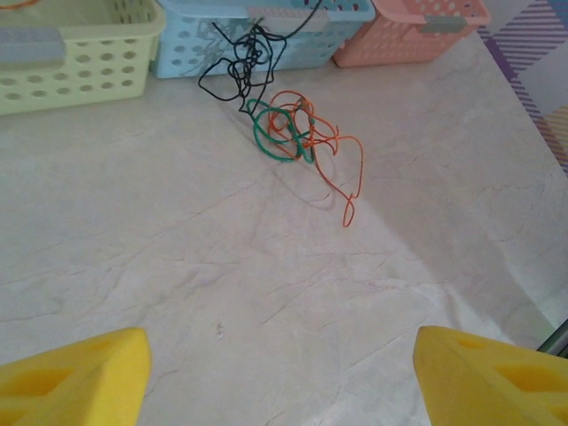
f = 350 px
From the camera, how far is the spot at (39,338) (mm)? Roughly is fine. Answer: 208 mm
Does the spot at (447,308) lie farther from the camera than the spot at (270,234)? Answer: yes
The spot at (80,35): less than 100 mm from camera? Answer: no
Need depth of the spot at (127,123) from the camera. (Unit: mm) Roughly is fine. Answer: 277 mm
Tell me the distance from the camera to the spot at (191,47). (Unit: mm) Roughly is fine. Answer: 275 mm
